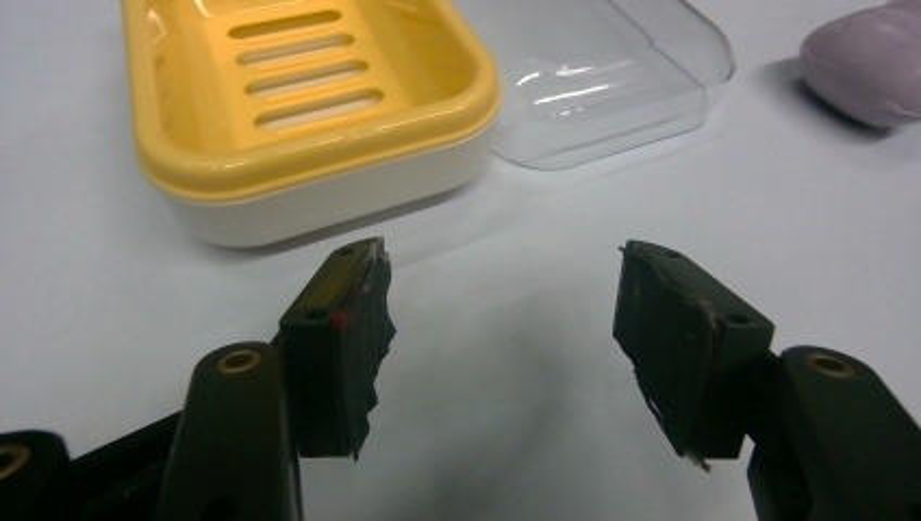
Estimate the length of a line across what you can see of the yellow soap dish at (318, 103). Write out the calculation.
Real size ~ 8.7 cm
Edges: (135, 122), (491, 122)
Apparent size = 491 - 135 = 356 px
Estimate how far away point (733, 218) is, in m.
0.153
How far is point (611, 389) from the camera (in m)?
0.120
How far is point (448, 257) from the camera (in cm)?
13.9
